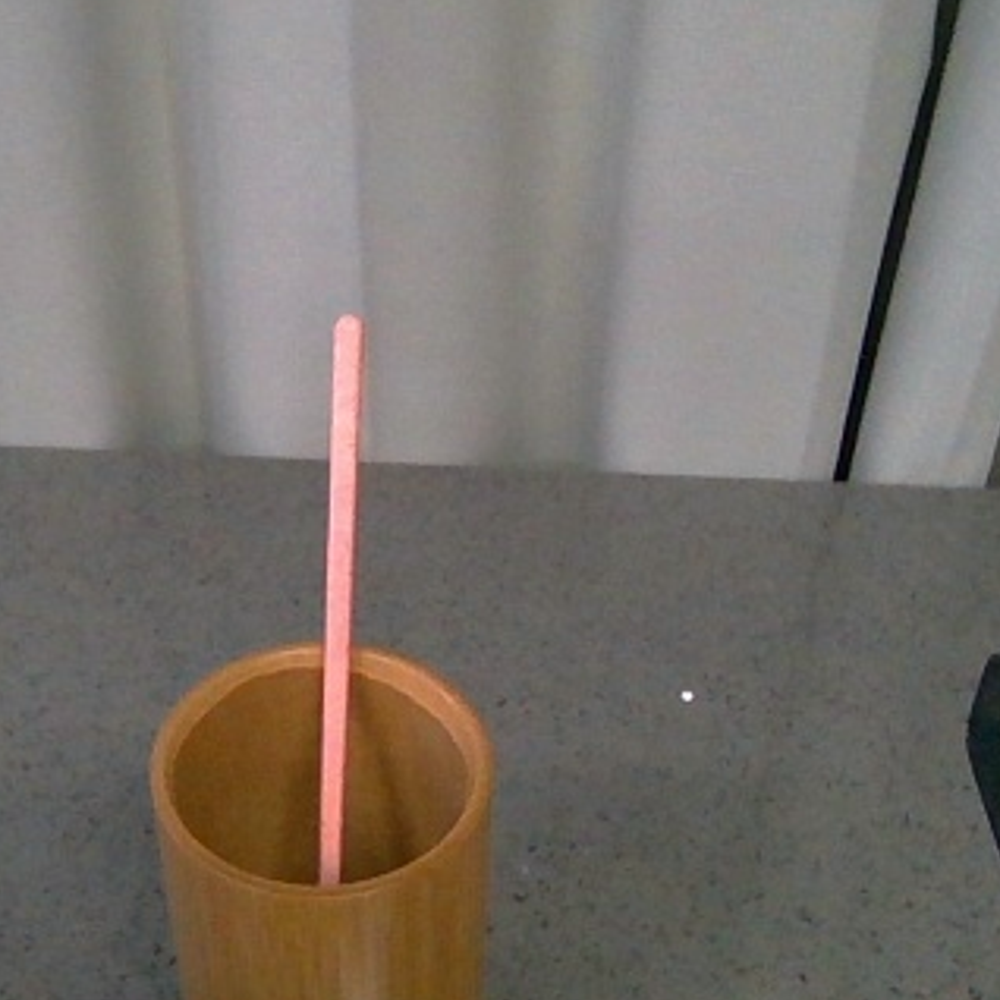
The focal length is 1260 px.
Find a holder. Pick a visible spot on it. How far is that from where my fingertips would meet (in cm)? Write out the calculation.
Where the fingertips would meet: at (426, 686), depth ≈ 10.0 cm
Holder: at (322, 973), depth ≈ 27.3 cm
Ahead = object depth − fingertip depth = 27.3 − 10.0 = 17.3 cm
Right of the fingertips ≈ -0.9 cm
Down from the fingertips ≈ 10.2 cm
Distance = √(ahead² + right² + down²) = √(17.3² + (-0.9)² + 10.2²) = 20.1 cm
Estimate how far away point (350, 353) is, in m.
0.33
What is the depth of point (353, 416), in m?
0.33
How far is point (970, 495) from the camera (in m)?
0.62
